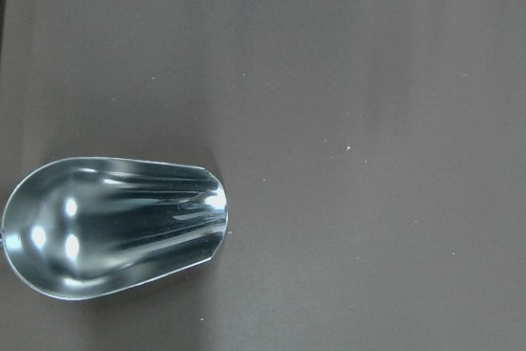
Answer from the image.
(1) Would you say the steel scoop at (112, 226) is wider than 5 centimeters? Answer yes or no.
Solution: Yes
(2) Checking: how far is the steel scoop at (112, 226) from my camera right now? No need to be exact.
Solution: 0.32 meters
